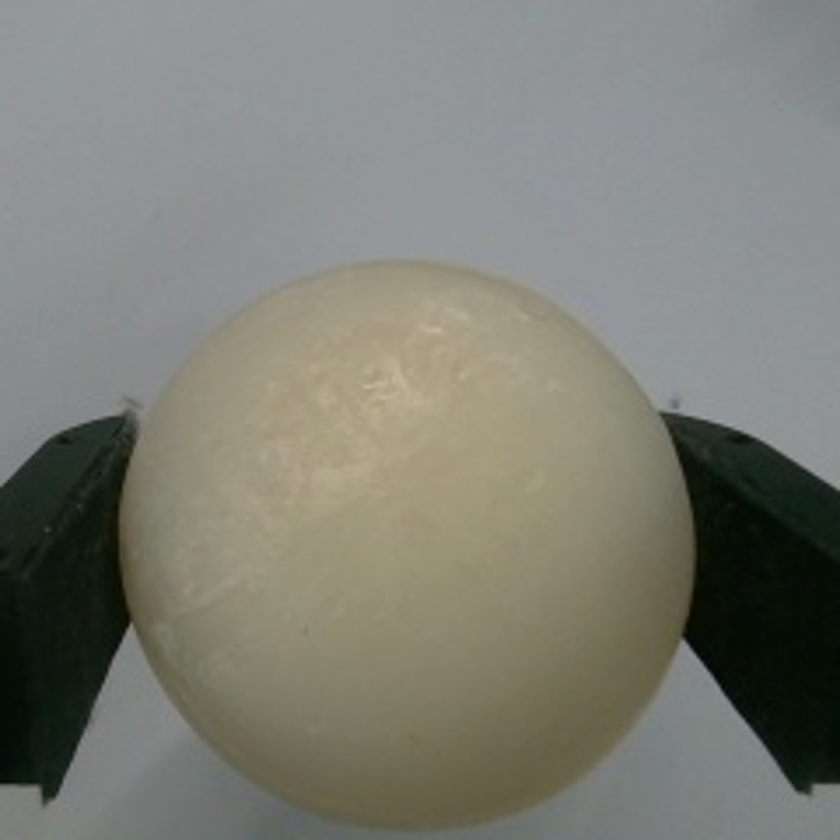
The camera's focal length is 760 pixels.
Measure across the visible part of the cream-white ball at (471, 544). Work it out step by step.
True size ≈ 6.0 cm
Edge pixels: (124, 544), (691, 544)
Size in the image = 691 - 124 = 567 px
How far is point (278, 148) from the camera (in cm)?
25.5
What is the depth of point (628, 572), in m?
0.075
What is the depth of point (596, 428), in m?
0.078
